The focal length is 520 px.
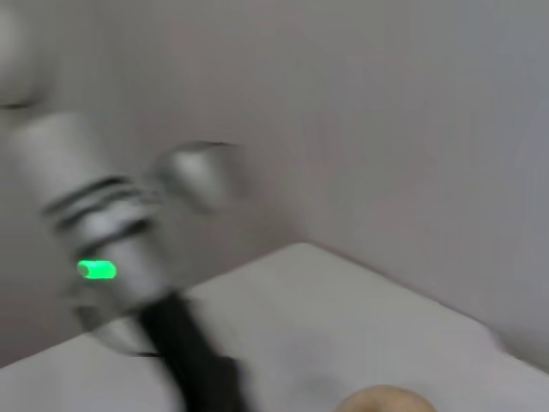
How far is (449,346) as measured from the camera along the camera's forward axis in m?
0.53

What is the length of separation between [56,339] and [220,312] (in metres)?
0.67

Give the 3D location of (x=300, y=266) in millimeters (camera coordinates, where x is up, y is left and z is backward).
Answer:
(-88, -30, -773)

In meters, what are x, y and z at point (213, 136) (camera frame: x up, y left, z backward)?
(0.124, 0.117, -0.903)

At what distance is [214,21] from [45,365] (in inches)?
20.21

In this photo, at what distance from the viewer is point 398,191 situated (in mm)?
582

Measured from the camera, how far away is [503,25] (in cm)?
40.1

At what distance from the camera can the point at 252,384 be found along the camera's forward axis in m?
0.54

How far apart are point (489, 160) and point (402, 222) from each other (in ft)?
0.50

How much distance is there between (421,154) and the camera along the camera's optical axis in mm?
529

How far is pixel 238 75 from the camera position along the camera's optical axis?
0.75 metres

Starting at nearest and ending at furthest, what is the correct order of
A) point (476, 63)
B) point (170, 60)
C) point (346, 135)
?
point (476, 63)
point (346, 135)
point (170, 60)

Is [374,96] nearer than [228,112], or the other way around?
[374,96]

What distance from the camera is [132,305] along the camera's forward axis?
34.0 centimetres

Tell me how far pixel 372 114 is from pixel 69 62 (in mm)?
753

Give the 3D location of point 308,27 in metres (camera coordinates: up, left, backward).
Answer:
(0.201, -0.031, -0.582)

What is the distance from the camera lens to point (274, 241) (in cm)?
89.3

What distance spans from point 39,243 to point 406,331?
2.832 feet

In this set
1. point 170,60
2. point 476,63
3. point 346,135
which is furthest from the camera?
point 170,60

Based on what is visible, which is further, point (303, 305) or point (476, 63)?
point (303, 305)

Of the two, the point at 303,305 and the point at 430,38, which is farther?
the point at 303,305

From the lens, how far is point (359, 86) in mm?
558

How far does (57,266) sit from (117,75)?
1.438 feet
